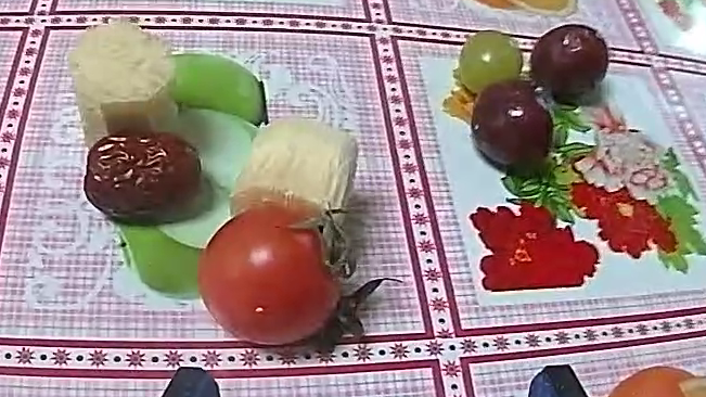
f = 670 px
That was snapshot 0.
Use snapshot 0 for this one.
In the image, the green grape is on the right.
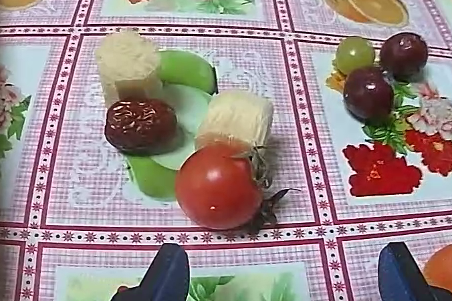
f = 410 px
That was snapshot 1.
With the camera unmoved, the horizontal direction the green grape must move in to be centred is left.
